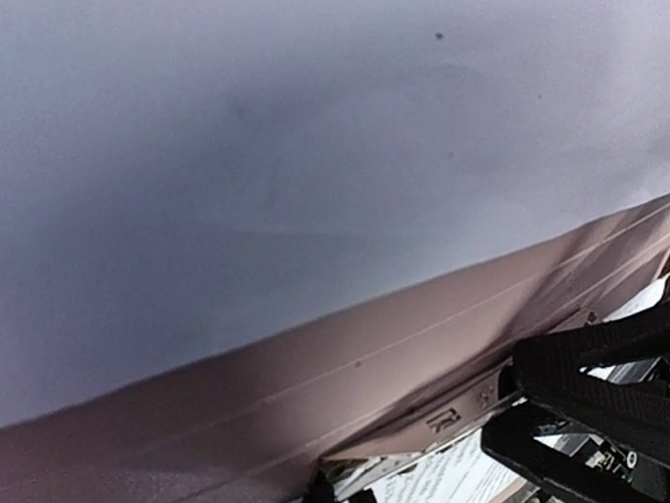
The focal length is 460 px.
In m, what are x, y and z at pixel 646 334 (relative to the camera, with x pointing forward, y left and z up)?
(0.101, -0.082, -0.021)

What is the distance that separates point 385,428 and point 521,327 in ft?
0.138

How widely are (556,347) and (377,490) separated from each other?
0.061m

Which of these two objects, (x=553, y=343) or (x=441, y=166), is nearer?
(x=441, y=166)

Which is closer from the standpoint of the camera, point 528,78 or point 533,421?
point 528,78

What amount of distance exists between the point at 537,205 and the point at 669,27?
49mm

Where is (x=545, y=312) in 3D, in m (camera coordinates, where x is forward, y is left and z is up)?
(0.111, -0.055, -0.016)

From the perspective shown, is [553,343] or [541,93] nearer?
[541,93]

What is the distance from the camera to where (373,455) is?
90mm

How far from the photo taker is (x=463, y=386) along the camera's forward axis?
105mm

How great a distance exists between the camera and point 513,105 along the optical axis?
0.057 m

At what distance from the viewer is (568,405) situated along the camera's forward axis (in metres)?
0.097

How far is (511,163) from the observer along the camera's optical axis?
6.3 cm

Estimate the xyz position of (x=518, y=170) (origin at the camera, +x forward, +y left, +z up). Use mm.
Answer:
(65, -28, 12)

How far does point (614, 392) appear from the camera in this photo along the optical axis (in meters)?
0.090

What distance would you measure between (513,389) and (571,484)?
32mm

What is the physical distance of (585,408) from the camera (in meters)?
0.093

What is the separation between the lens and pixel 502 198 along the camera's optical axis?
0.220 ft

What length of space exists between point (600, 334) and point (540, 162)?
64 millimetres

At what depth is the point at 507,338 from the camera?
0.104 metres

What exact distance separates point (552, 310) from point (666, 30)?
75 mm
